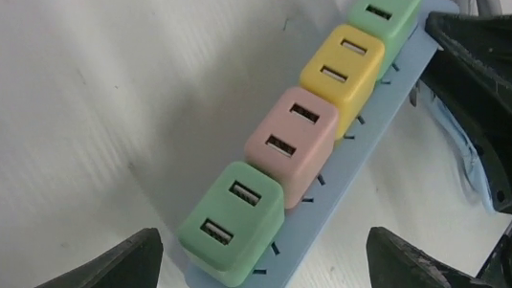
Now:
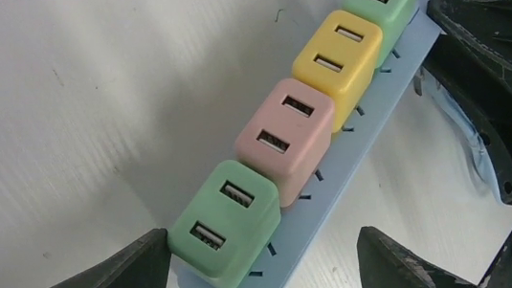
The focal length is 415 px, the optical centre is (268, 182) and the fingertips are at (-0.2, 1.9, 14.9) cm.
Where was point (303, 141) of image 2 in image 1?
[309, 146]
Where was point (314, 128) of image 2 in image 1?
[319, 135]
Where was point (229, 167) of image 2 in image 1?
[238, 168]
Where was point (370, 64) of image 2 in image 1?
[372, 76]
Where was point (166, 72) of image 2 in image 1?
[174, 77]
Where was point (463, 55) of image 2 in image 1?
[459, 69]
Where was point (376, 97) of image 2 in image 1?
[376, 107]
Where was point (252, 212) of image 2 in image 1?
[258, 211]
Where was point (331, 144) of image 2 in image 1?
[333, 151]
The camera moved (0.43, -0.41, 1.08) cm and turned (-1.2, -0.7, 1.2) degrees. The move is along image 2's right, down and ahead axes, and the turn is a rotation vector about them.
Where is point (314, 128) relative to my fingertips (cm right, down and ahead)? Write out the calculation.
Same point in image 1: (319, 135)
Lens distortion: small
With the camera's turn undone = (319, 135) rotated by (1.2, 0.7, -1.2) degrees = (323, 125)
Disparity in x = 323 - 314 = 9 px, too small to triangulate
Depth ~ 15.2 cm
Right of the camera = (x - centre x) * depth / focal length = (314 - 268) * 15.2 / 415 = 1.7 cm
Down from the camera = (y - centre y) * depth / focal length = (128 - 182) * 15.2 / 415 = -2.0 cm
Offset = (right, down, depth) - fingertips = (1.7, -2.0, 15.2) - (-0.2, 1.9, 14.9) = (1.9, -3.9, 0.3) cm
Would the fingertips close on that exact spot? no
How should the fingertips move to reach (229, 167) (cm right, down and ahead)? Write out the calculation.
Same point in image 1: (238, 168)
Lens distortion: small
With the camera's turn undone = (238, 168) rotated by (1.2, 0.7, -1.2) degrees = (243, 160)
Disparity in x = 243 - 229 = 14 px
Pixels from centre = 243 - 268 = -25 px
Depth = (focal length * move right - pixels from centre * move ahead) / disparity = (415 * 0.43 - (-25) * 1.08) / 14 = (178.45 - (-27)) / 14 = 205.45 / 14 = 14.7 cm
Right of the camera = (x - centre x) * depth / focal length = (229 - 268) * 14.7 / 415 = -1.4 cm
Down from the camera = (y - centre y) * depth / focal length = (167 - 182) * 14.7 / 415 = -0.5 cm
Offset = (right, down, depth) - fingertips = (-1.4, -0.5, 14.7) - (-0.2, 1.9, 14.9) = (-1.2, -2.4, -0.2) cm
Would the fingertips close on that exact spot? no
